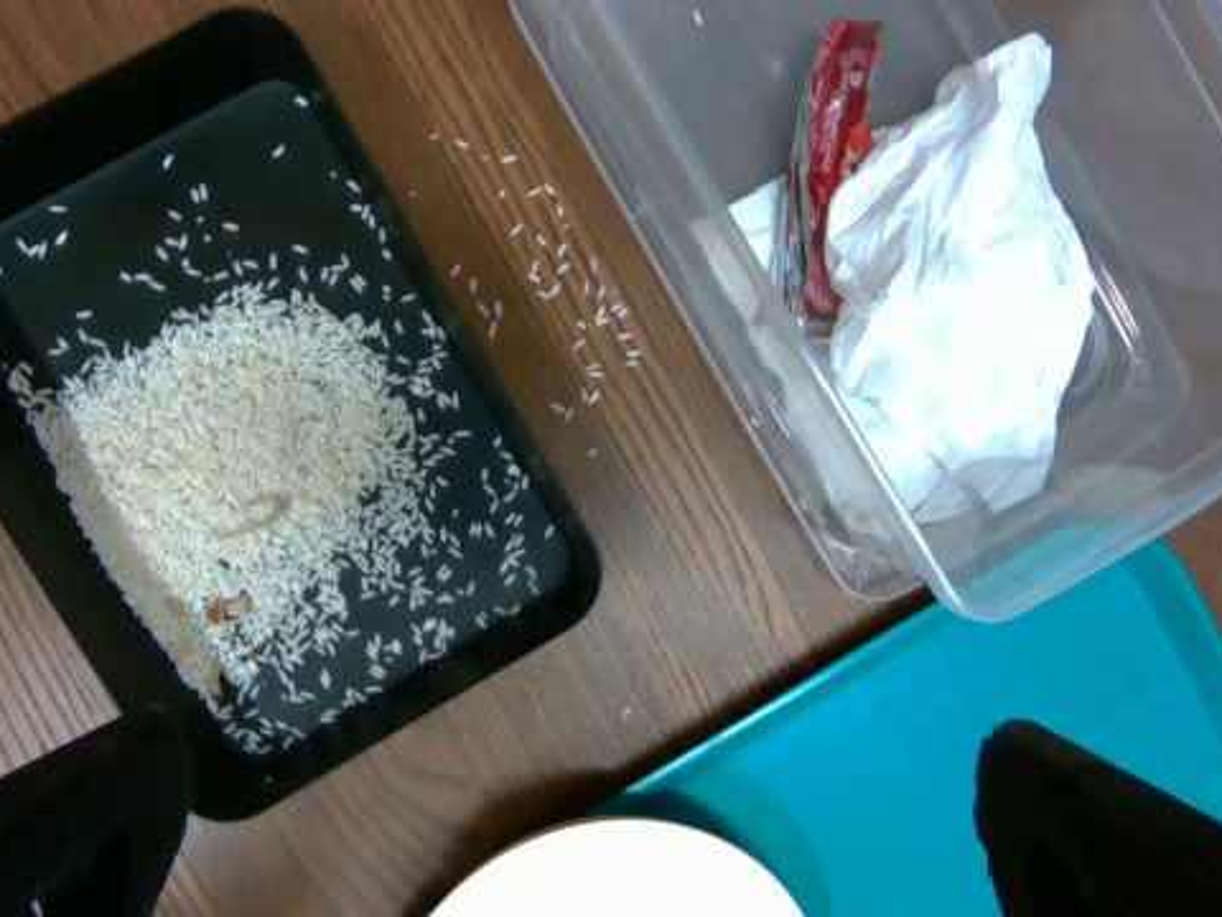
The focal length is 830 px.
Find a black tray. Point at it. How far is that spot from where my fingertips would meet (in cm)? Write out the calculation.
Where the fingertips would meet: pixel (582, 755), depth ≈ 9.5 cm
Black tray: pixel (192, 98), depth ≈ 33.8 cm
Ahead = object depth - fingertip depth = 33.8 - 9.5 = 24.3 cm
Right of the fingertips ≈ -16.3 cm
Down from the fingertips ≈ -18.4 cm
Distance = √(ahead² + right² + down²) = √(24.3² + (-16.3)² + (-18.4)²) = 34.6 cm
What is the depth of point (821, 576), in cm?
37.1
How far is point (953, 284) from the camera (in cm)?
32.6
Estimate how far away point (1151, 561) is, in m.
0.377
